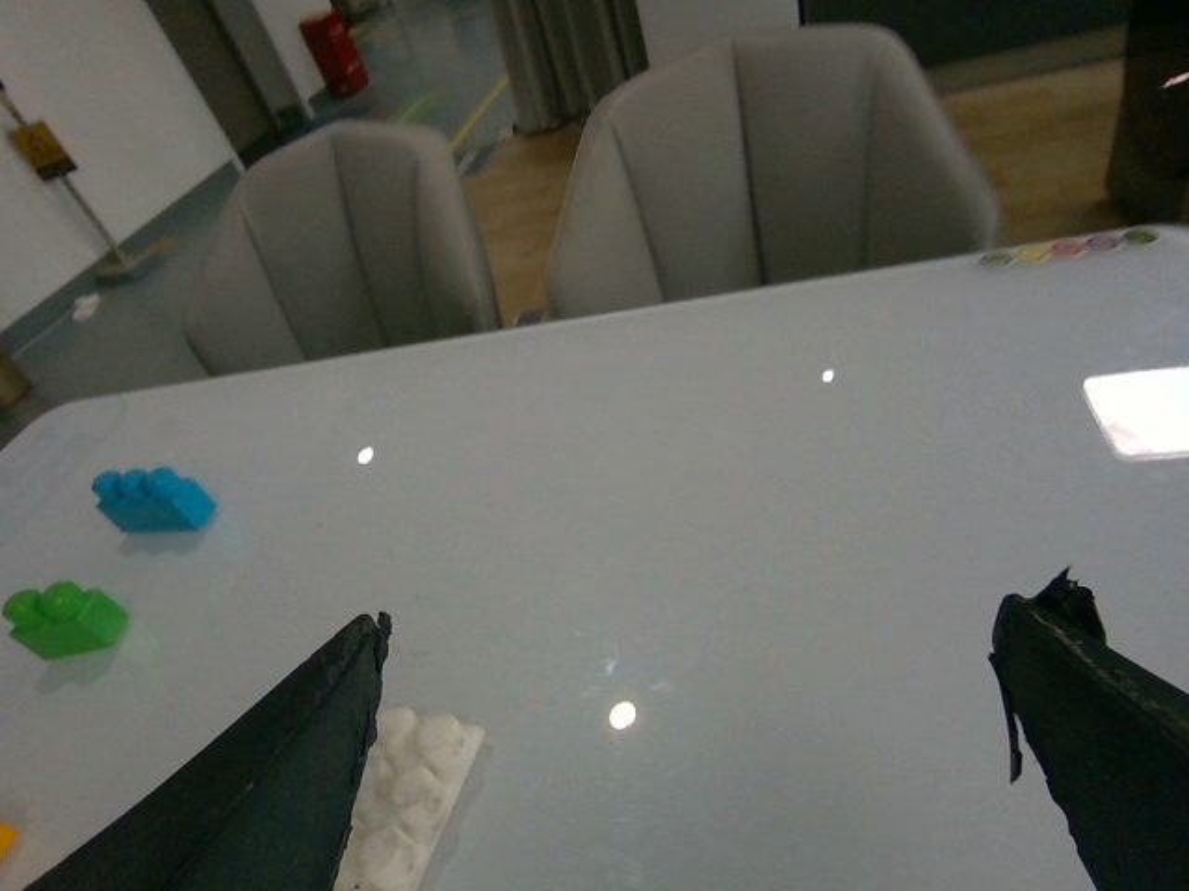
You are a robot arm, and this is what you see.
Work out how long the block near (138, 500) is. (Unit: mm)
102 millimetres
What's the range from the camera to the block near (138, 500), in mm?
665 millimetres
